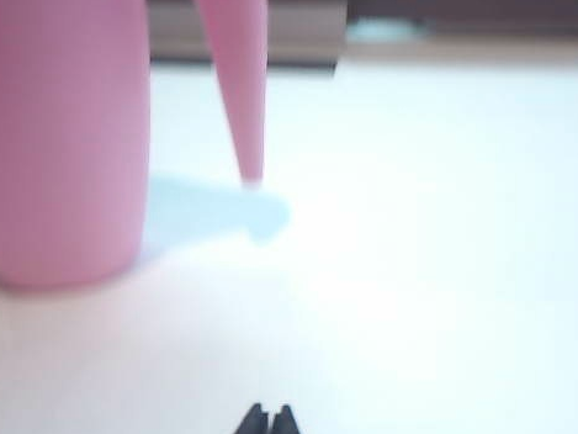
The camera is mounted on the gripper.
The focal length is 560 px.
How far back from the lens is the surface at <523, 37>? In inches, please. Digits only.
26.6
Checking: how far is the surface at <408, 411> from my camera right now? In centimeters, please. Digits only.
24.6
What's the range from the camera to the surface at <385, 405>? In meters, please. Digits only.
0.250
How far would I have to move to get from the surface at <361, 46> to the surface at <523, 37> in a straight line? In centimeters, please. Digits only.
19.9
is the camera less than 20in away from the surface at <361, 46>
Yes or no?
No
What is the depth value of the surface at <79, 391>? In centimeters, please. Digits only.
27.1
